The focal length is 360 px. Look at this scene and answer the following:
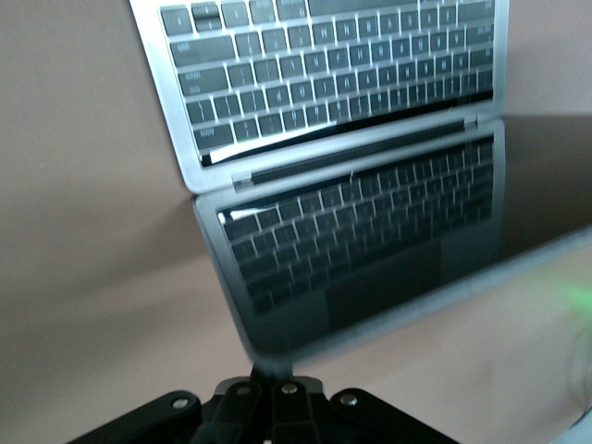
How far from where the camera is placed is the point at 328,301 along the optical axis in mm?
203

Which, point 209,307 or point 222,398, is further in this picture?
point 209,307

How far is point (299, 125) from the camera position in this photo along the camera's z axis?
27.4cm

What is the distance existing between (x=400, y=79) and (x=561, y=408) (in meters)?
0.622

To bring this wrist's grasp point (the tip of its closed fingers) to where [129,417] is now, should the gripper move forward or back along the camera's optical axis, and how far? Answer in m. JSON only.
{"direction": "back", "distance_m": 0.062}

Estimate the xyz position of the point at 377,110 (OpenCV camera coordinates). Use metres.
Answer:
(0.065, -0.095, 0.294)

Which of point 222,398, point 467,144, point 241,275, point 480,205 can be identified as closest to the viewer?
point 222,398

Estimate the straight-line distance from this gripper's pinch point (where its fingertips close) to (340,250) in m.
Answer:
0.094

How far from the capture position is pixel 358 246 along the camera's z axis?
23.8cm

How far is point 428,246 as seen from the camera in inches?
8.99

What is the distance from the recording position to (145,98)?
23.6 centimetres

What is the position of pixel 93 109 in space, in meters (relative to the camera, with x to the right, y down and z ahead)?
(-0.131, -0.074, 0.227)

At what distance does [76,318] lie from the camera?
26.3 centimetres

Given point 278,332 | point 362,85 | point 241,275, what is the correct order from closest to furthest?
point 278,332 < point 241,275 < point 362,85

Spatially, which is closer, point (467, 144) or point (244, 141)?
point (244, 141)

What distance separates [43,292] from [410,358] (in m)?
0.364

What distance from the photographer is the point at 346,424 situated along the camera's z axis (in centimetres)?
10.3

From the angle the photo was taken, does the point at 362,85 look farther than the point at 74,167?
Yes

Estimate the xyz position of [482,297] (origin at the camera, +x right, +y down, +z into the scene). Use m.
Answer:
(0.220, 0.086, 0.427)

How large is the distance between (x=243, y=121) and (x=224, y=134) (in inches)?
0.67

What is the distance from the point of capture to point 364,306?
190mm

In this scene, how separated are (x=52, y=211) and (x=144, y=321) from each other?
0.106 meters

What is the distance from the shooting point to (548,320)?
0.496m

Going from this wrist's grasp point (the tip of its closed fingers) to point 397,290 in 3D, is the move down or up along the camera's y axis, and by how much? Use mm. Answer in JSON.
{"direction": "up", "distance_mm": 26}

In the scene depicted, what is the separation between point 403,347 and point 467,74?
28.6cm

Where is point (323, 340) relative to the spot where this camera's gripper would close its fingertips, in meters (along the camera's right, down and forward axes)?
(0.022, -0.009, 0.001)

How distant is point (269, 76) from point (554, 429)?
28.67 inches
